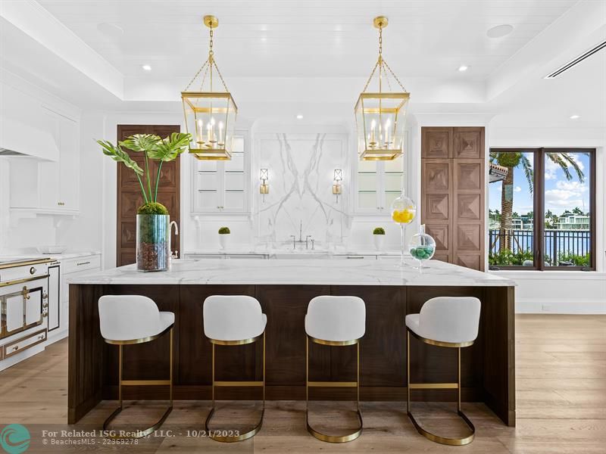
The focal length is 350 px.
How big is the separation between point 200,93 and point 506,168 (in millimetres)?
5235

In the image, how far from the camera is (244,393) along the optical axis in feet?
8.51

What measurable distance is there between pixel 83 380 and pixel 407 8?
3823 millimetres

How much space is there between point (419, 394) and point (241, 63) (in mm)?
3803

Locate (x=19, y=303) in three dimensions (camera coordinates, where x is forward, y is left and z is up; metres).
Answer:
(3.27, 2.65, -0.72)

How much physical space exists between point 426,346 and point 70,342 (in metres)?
2.45

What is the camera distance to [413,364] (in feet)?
8.46

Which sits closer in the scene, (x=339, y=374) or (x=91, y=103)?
(x=339, y=374)

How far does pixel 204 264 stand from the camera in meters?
3.03

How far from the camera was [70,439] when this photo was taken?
2.14 meters

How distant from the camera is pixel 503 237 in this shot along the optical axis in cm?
584

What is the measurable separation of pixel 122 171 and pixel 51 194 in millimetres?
880

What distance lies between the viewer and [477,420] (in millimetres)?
2363

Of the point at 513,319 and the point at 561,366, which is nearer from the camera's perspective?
the point at 513,319

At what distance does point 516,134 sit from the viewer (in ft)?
18.2

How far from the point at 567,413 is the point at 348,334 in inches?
69.4

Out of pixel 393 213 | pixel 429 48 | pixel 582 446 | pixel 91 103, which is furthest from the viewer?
pixel 91 103

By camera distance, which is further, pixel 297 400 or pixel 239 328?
pixel 297 400

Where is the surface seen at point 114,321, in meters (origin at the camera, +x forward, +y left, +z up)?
(2.11, 1.14, -0.57)

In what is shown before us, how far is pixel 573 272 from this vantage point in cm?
541

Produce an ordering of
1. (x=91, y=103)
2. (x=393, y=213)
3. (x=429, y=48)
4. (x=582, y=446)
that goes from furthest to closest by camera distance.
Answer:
1. (x=91, y=103)
2. (x=429, y=48)
3. (x=393, y=213)
4. (x=582, y=446)

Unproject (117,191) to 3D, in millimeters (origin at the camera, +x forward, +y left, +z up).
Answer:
(4785, 2526, 480)

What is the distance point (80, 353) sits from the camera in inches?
91.9
